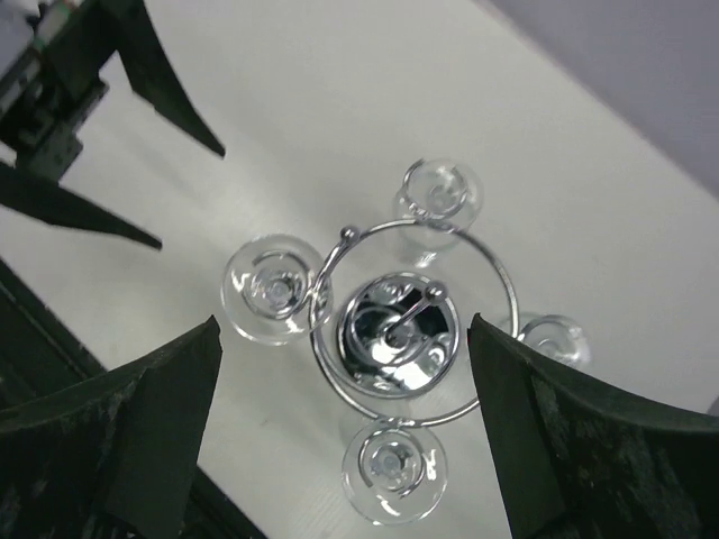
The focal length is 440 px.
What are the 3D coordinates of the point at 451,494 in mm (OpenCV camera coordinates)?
(102, 258, 507)

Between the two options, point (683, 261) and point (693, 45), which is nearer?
point (693, 45)

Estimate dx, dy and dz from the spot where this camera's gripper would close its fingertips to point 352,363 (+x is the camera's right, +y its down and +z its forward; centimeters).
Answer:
(-0.6, 8.8, 37.3)

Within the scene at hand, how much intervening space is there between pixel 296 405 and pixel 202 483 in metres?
0.134

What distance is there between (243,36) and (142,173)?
0.779 feet

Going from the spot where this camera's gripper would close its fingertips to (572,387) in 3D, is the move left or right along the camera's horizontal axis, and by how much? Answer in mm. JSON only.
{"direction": "right", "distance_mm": 48}

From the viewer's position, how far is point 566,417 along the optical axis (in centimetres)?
7.9

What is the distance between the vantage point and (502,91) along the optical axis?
2.010 ft

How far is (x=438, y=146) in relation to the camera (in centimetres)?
59.1

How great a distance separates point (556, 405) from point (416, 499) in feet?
0.789

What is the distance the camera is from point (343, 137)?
587mm

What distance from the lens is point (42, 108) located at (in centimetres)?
25.5

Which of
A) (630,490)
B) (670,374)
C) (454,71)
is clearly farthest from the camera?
(454,71)

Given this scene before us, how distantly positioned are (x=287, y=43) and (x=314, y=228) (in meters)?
0.272

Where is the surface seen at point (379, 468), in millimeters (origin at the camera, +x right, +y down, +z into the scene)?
(11, 131, 292)

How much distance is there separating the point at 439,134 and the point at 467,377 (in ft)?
1.054

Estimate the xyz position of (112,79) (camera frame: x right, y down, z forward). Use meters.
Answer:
(-0.335, -0.259, 0.586)

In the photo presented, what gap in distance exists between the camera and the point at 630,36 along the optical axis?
530mm

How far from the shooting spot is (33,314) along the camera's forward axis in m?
0.520

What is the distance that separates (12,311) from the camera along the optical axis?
518mm

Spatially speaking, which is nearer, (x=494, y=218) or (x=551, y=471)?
(x=551, y=471)

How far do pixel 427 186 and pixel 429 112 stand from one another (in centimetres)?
31.9

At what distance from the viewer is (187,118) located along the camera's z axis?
299 millimetres

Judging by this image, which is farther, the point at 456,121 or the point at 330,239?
the point at 456,121

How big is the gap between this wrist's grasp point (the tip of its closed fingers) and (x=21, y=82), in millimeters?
223

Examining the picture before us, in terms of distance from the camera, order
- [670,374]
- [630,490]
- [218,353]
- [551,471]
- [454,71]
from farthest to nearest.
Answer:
[454,71], [670,374], [218,353], [551,471], [630,490]

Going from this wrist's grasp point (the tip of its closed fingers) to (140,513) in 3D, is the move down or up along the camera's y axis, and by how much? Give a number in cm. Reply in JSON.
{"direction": "down", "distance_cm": 3.3}
